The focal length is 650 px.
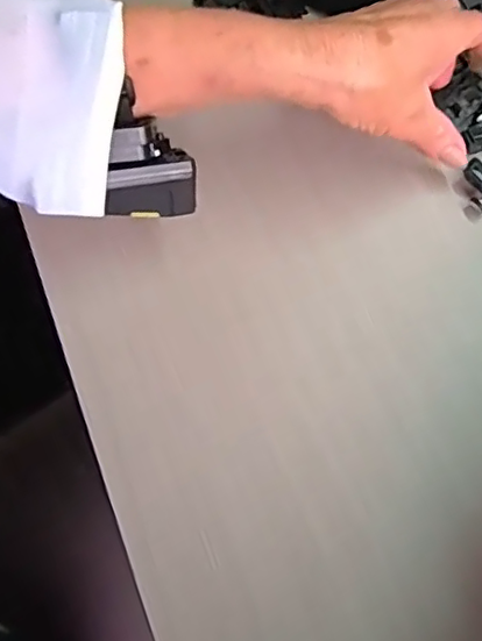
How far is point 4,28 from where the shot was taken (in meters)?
0.266

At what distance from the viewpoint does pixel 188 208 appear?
31.8 cm

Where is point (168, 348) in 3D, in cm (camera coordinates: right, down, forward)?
(-3.4, 1.1, 34.7)

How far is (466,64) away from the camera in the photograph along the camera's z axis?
0.370 metres

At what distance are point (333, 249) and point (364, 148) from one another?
6.3cm

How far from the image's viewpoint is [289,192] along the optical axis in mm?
352

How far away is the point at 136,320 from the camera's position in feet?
1.134

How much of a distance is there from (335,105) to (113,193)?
10.8 cm

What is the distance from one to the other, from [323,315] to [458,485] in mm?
106

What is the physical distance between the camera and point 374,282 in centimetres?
33.8

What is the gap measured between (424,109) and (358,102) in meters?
0.044

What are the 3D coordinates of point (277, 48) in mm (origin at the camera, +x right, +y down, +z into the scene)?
(16, -121, 275)

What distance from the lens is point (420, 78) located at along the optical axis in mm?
295

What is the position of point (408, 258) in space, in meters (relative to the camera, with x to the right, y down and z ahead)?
(0.089, -0.034, 0.334)

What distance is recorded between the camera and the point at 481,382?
0.321 m

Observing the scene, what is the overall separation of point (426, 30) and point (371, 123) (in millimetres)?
53

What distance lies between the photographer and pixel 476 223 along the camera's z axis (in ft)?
1.124
